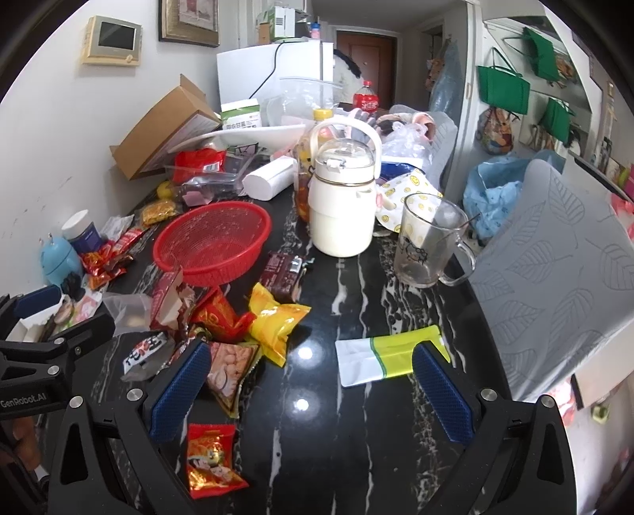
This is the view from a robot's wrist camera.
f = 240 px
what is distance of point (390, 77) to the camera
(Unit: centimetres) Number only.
263.5
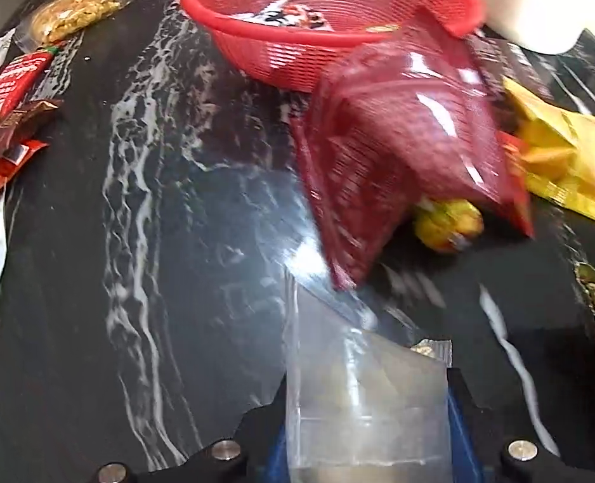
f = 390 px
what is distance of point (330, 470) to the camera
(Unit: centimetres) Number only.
6.9
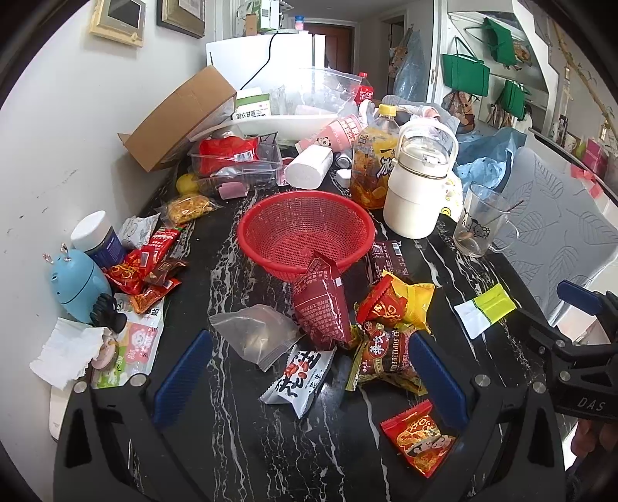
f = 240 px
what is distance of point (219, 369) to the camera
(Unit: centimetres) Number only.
22.2
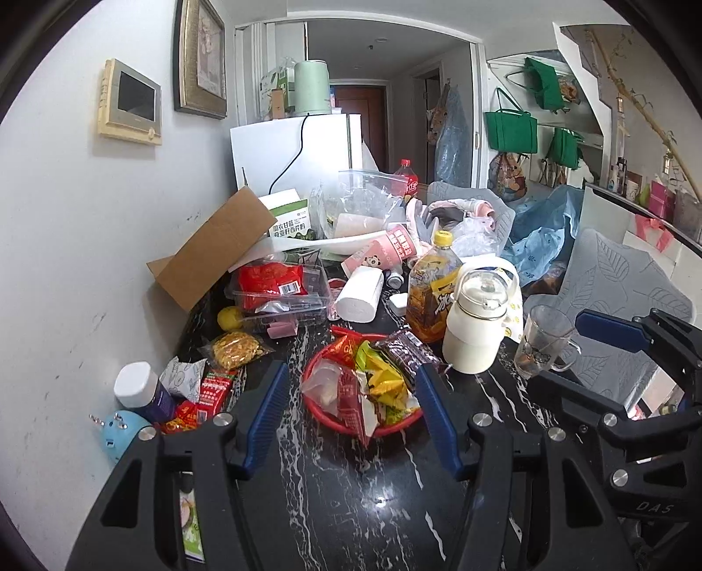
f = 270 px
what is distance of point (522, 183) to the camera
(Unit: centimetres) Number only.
164.5
